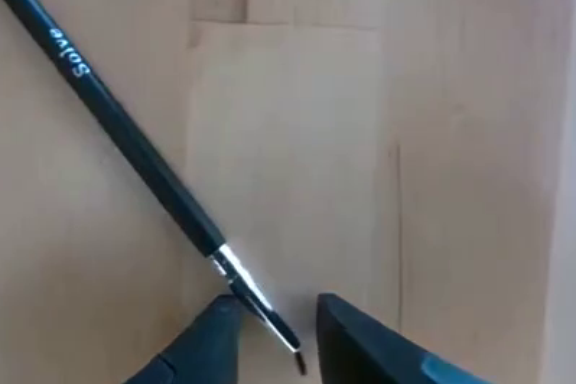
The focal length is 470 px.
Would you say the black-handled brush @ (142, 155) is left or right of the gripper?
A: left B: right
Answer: A
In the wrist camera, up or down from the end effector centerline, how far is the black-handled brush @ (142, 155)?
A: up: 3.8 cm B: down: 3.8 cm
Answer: A
